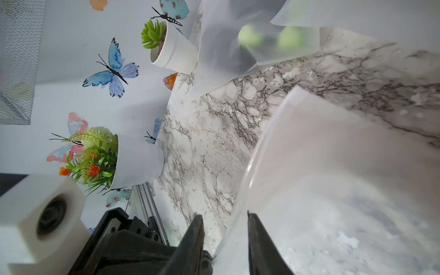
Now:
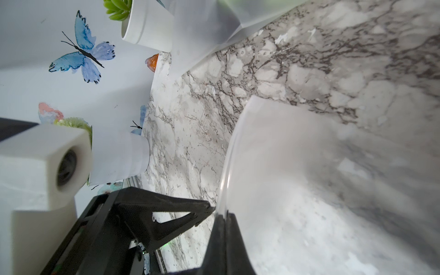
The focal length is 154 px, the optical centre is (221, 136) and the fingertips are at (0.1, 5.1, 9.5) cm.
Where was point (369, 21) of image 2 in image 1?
[348, 70]
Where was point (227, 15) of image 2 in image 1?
[247, 56]
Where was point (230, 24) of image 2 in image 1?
[249, 62]
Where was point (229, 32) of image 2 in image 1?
[248, 67]
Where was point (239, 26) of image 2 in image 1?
[255, 63]
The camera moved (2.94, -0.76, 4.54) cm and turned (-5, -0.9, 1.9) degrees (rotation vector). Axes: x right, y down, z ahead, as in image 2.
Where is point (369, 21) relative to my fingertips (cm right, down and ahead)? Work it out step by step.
Same point in image 1: (348, 70)
Lens distortion: small
With the camera's turn undone = (348, 70) rotated by (5, 0.9, -1.9) degrees = (355, 48)
Disparity in y = 48 - 21 = 27 px
Pixels from centre = 48 - 136 = -88 px
Depth = (focal length · move down - pixels from centre · move ahead) / disparity = (154 · (-0.76) - (-88) · 4.54) / 27 = (-117.04 - (-399.52)) / 27 = 282.48 / 27 = 10.5 cm
Right of the camera ≈ 10.2 cm
Down from the camera ≈ -7.4 cm
Offset = (right, down, depth) - fingertips = (10.2, -7.4, 10.5) - (0.1, 5.1, 9.5) = (10.1, -12.5, 1.0) cm
Between the fingers? no
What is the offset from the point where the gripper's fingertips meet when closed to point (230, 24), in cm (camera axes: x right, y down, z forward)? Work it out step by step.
Same point in image 1: (249, 62)
Lens distortion: small
With the camera's turn undone = (249, 62) rotated by (5, 0.9, -1.9) degrees = (250, 43)
Disparity in x = 250 - 230 = 20 px
Pixels from centre = 250 - 221 = 29 px
Depth = (focal length · move right - pixels from centre · move ahead) / disparity = (154 · 2.94 - 29 · 4.54) / 20 = (452.76 - 131.66) / 20 = 321.1 / 20 = 16.1 cm
Right of the camera ≈ 1.0 cm
Down from the camera ≈ -10.9 cm
Offset = (right, down, depth) - fingertips = (1.0, -10.9, 16.1) - (0.1, 5.1, 9.5) = (0.9, -16.0, 6.6) cm
Between the fingers? no
